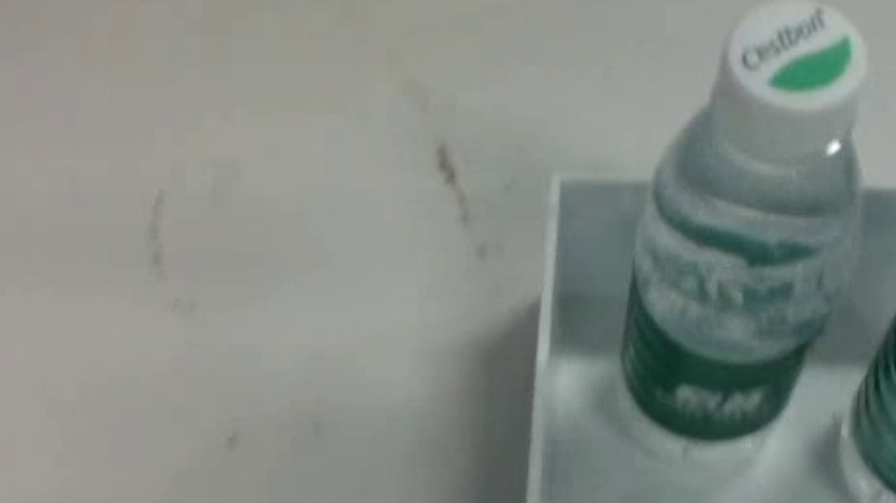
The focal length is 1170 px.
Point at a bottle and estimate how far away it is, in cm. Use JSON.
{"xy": [742, 258], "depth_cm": 31.3}
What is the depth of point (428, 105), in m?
0.502
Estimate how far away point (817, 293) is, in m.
0.325
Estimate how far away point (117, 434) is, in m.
0.438
